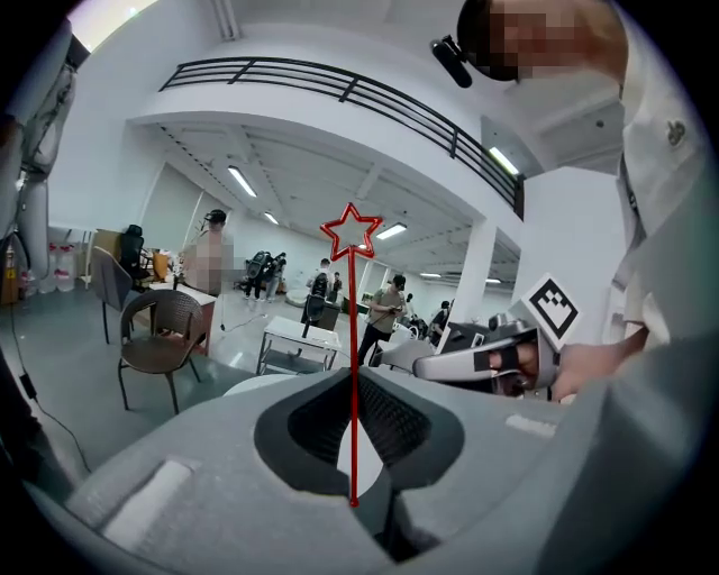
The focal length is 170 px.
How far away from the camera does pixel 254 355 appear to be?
2.12m

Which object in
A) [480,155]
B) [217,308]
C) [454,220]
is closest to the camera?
[480,155]

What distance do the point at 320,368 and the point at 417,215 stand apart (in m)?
2.96

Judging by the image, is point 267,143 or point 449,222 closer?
point 267,143

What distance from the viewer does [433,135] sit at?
5.610ft

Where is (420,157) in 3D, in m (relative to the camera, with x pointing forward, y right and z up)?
(1.493, 0.710, 1.358)

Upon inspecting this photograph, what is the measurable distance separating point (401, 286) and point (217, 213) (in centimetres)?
261.9

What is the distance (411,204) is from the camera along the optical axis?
266.5cm

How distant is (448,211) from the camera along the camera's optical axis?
240.7 cm

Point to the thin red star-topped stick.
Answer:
(354, 337)

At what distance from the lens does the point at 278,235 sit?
513.4 cm

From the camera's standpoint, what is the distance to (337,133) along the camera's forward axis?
4.252 ft

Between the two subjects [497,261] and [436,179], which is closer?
[436,179]

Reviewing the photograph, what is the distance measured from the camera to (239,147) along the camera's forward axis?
1.78 meters

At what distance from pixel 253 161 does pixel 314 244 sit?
128.10 inches

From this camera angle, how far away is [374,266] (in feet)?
17.41

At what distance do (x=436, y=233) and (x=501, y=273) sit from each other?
2392 mm

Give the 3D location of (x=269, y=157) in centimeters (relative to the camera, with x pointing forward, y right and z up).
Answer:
(229.5, -143.7, 215.2)
